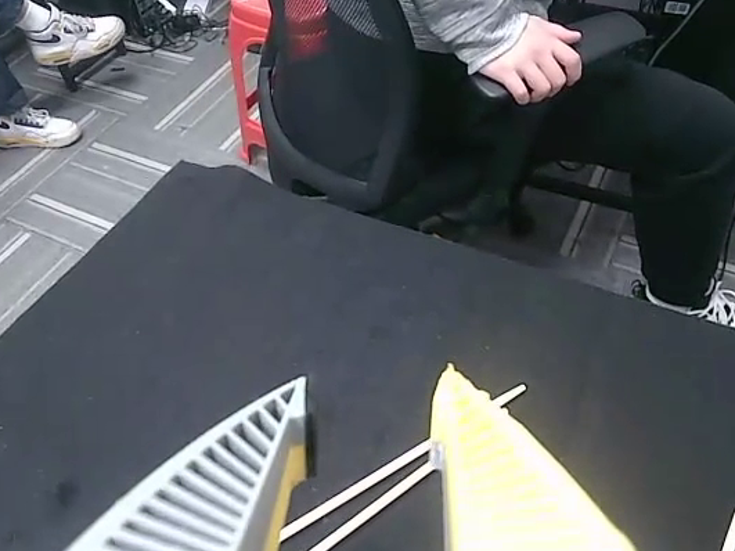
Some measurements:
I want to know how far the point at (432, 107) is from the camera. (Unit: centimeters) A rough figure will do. 80
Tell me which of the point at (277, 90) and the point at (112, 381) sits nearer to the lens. point at (112, 381)
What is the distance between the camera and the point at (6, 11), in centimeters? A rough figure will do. 136
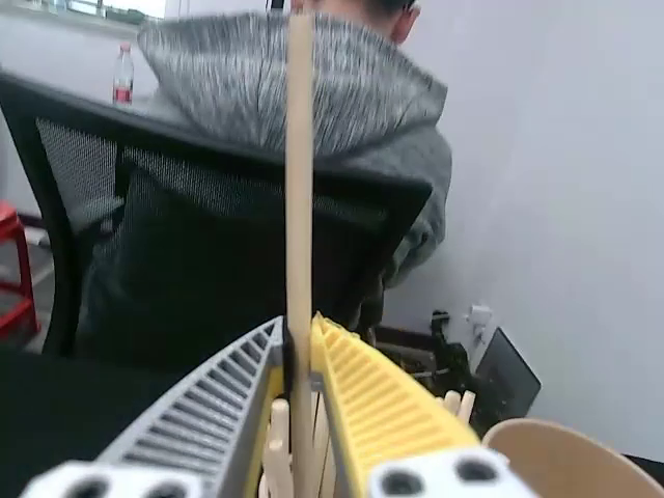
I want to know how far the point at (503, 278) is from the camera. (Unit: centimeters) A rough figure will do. 127
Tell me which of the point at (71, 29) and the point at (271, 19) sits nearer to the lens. point at (271, 19)
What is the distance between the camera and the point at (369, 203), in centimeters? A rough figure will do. 50
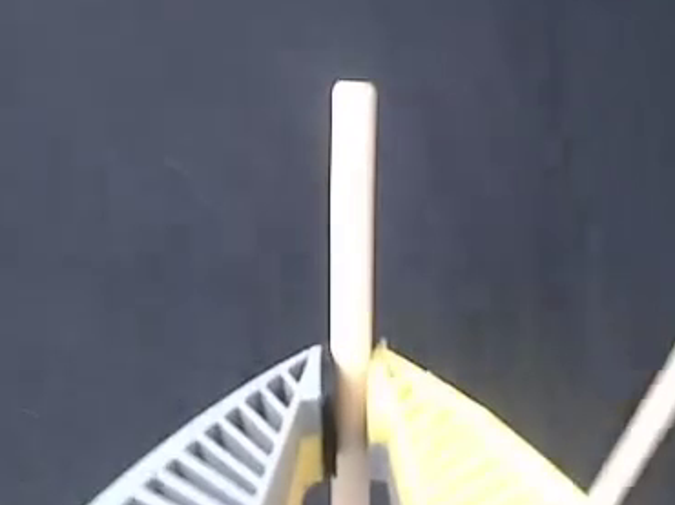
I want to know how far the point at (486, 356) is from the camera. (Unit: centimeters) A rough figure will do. 24
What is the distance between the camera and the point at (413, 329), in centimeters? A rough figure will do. 25
